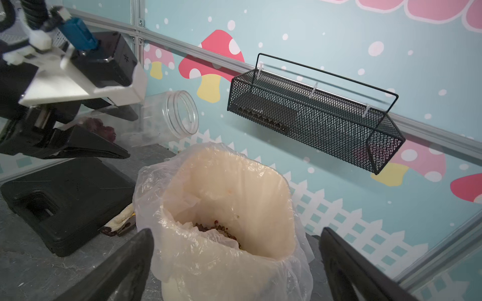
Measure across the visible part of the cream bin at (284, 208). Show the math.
Actual span ≈ 24.8 cm
Opposite edges: (136, 221), (300, 221)
Span in the image = 300 - 136 = 164 px
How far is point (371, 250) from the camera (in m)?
0.586
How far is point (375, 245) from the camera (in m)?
0.575
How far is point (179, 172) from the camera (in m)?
0.285
